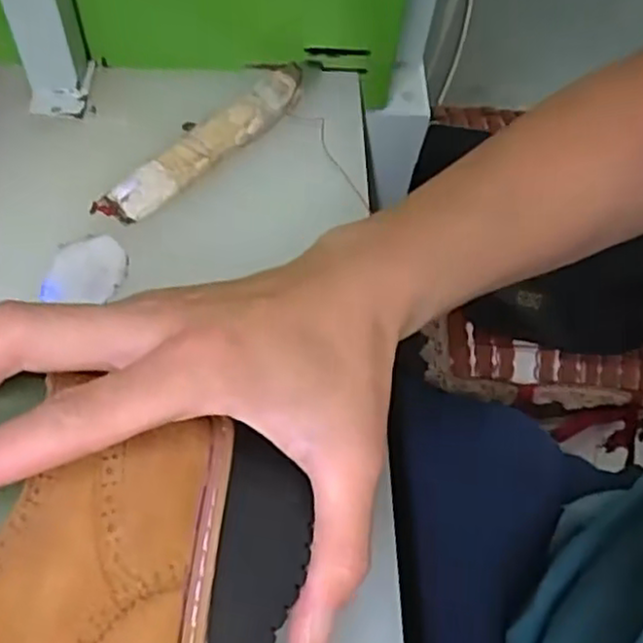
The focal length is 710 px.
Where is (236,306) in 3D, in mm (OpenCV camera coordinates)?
(-30, -5, 248)

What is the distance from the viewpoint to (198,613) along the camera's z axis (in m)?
0.216

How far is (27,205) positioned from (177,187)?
0.324ft

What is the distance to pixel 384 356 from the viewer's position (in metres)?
0.272

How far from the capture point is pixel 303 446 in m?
0.246

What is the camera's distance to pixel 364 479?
247 millimetres

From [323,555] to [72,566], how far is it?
8.0 cm

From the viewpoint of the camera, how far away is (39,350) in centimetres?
23.2

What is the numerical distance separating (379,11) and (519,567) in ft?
1.422

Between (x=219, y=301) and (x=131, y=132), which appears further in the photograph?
(x=131, y=132)

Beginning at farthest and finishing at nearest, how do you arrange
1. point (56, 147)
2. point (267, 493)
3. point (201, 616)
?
point (56, 147) > point (267, 493) > point (201, 616)

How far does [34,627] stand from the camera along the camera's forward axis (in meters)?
0.205

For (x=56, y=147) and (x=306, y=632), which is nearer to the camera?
(x=306, y=632)

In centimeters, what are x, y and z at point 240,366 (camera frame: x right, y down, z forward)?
(-2.7, 1.5, 23.5)

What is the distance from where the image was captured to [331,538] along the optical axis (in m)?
0.239

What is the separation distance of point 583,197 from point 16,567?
11.15 inches

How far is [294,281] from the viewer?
0.271m

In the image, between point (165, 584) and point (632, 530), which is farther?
point (632, 530)

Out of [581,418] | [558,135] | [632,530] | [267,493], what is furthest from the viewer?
[581,418]

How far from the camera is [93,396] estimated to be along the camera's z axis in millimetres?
214

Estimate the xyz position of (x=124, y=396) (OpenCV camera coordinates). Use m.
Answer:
(-0.061, 0.023, 0.217)

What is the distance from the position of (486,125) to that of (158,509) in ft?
1.993

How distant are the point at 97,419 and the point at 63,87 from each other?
11.60 inches
